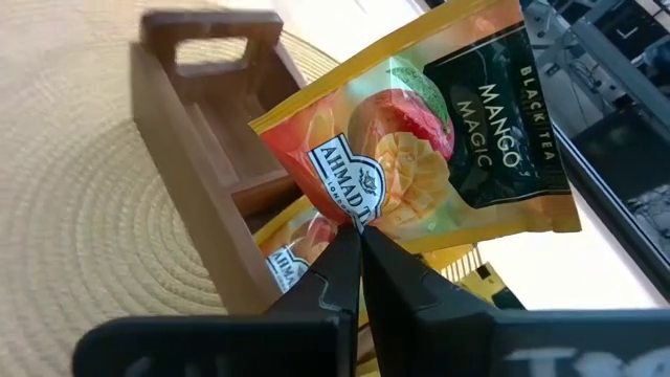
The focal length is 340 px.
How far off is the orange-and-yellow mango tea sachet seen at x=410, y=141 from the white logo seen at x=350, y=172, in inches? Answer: 0.9
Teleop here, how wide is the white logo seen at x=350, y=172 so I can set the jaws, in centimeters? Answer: 1.8
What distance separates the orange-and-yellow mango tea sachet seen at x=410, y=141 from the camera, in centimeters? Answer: 11.0
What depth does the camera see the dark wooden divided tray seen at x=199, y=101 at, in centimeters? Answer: 19.4
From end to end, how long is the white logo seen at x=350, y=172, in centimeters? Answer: 2.9
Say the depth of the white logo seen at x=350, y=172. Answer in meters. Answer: 0.110
